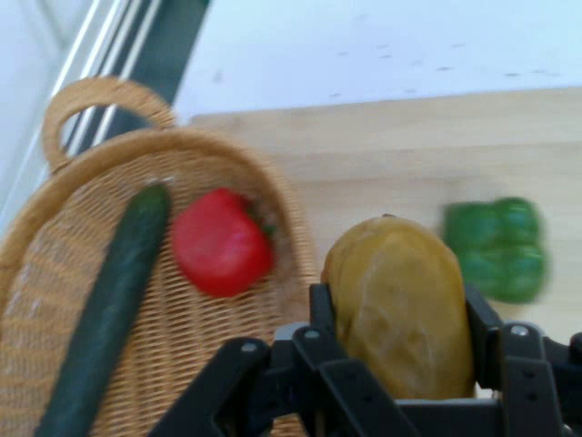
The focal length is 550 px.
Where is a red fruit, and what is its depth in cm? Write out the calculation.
Location: (221, 241)
Opposite edges: (193, 203), (247, 289)
Span in the image = √((247 − 193)² + (289 − 203)²) = 102 px
Real span ≈ 7.2 cm
Depth = focal length × real span ÷ span in the image = 550 × 7.2 ÷ 102 = 38.8 cm
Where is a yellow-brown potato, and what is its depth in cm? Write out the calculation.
Location: (400, 306)
Opposite edges: (336, 318), (465, 301)
Span in the image = √((465 − 336)² + (318 − 301)²) = 130 px
Real span ≈ 3.9 cm
Depth = focal length × real span ÷ span in the image = 550 × 3.9 ÷ 130 = 16.5 cm
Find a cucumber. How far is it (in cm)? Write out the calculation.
Location: (105, 313)
Opposite edges: (85, 305), (133, 324)
Span in the image = √((133 − 85)² + (324 − 305)²) = 52 px
Real span ≈ 3.7 cm
Depth = focal length × real span ÷ span in the image = 550 × 3.7 ÷ 52 = 39.1 cm
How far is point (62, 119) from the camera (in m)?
0.398
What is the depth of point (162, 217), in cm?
44.3
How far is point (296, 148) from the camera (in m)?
0.472
